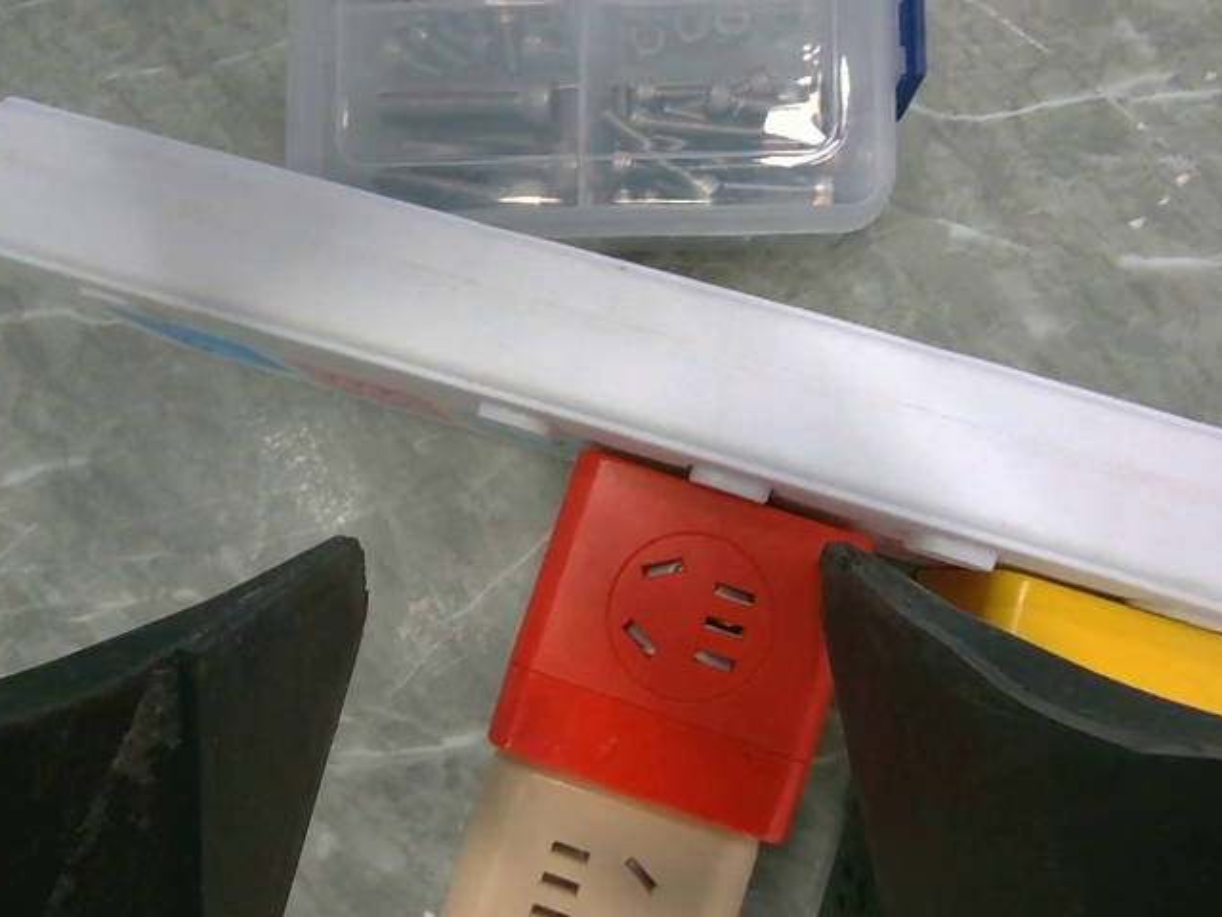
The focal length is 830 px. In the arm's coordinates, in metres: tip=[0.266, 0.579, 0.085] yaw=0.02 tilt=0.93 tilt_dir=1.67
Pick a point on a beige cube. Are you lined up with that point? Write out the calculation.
Beige cube: pixel (598, 870)
Where the gripper would land if lowered vertically: (593, 556)
Gap right in the image ~ 0.000 m
Gap up in the image ~ -0.062 m
Image right, in the arm's axes = (cos(yaw), sin(yaw)) = (cos(0.02), sin(0.02)) = (1.000, 0.020)
Image up, in the arm's axes = (-sin(yaw), cos(yaw)) = (-0.020, 1.000)
Move = gap right * image right + gap up * image up = 0.000 * (1.000, 0.020) + (-0.062) * (-0.020, 1.000) = (0.001, -0.062) m
Target = tip + move = (0.266, 0.579) + (0.001, -0.062) = (0.267, 0.517) m
Length of the move = sqrt(0.001**2 + (-0.062)**2) = 0.062 m
Lined up (within 0.02 m)? 0.062 >= 0.02, so no
